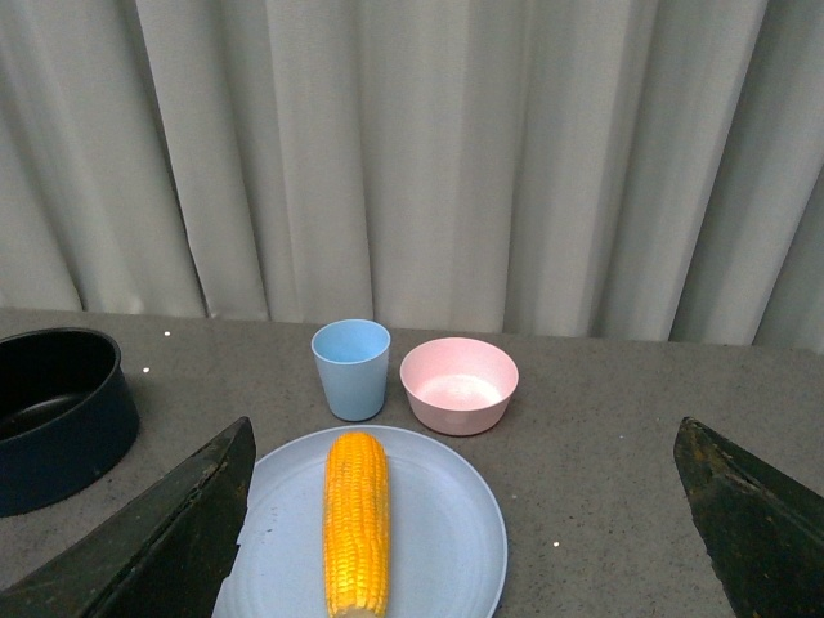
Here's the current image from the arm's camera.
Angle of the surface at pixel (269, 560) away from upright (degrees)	89
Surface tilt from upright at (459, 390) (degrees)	83
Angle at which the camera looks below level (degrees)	29
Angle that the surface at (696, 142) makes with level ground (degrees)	87
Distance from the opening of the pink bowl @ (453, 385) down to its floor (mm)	43
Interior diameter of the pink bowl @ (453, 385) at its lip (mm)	114
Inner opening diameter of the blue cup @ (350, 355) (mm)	70
